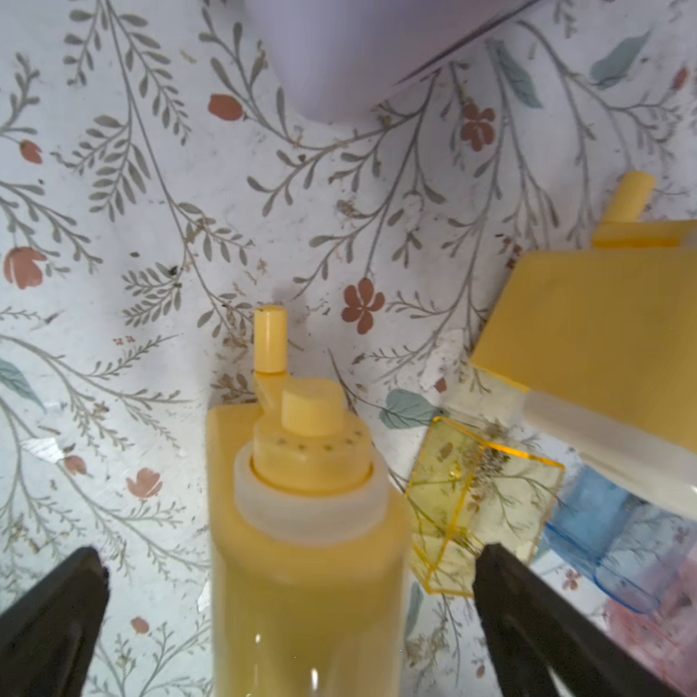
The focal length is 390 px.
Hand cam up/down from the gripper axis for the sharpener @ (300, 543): up
